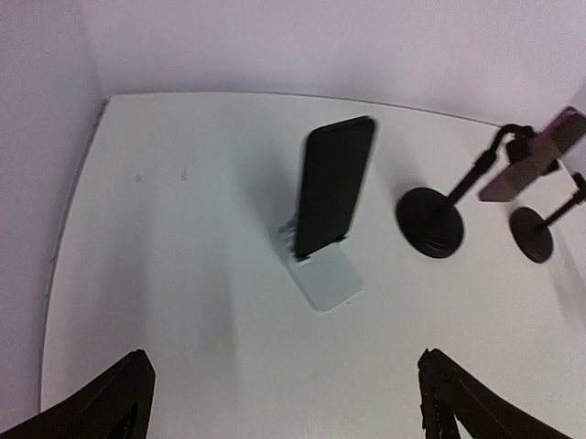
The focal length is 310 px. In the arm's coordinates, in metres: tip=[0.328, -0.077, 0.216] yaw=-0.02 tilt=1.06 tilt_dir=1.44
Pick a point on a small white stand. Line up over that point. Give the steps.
Small white stand: at (326, 278)
Where the gripper would land: (243, 394)
Error right in the image ~ 0.086 m
Error up in the image ~ 0.129 m
Image right, in the arm's axes = (cos(yaw), sin(yaw)) = (cos(-0.02), sin(-0.02)) = (1.000, -0.020)
Image up, in the arm's axes = (-sin(yaw), cos(yaw)) = (0.020, 1.000)
Move = error right * image right + error up * image up = 0.086 * (1.000, -0.020) + 0.129 * (0.020, 1.000) = (0.089, 0.127) m
Goal = tip + move = (0.328, -0.077) + (0.089, 0.127) = (0.417, 0.050) m
Length of the move = sqrt(0.089**2 + 0.127**2) = 0.155 m
Lined up before moving (within 0.02 m)? 0.155 >= 0.02, so no
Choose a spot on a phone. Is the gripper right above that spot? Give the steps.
Phone: at (336, 155)
Where the gripper would land: (243, 394)
Error right in the image ~ 0.052 m
Error up in the image ~ 0.163 m
Image right, in the arm's axes = (cos(yaw), sin(yaw)) = (cos(-0.02), sin(-0.02)) = (1.000, -0.020)
Image up, in the arm's axes = (-sin(yaw), cos(yaw)) = (0.020, 1.000)
Move = error right * image right + error up * image up = 0.052 * (1.000, -0.020) + 0.163 * (0.020, 1.000) = (0.055, 0.162) m
Goal = tip + move = (0.328, -0.077) + (0.055, 0.162) = (0.383, 0.085) m
Length of the move = sqrt(0.055**2 + 0.162**2) = 0.171 m
Lined up (within 0.02 m)? 0.171 >= 0.02, so no
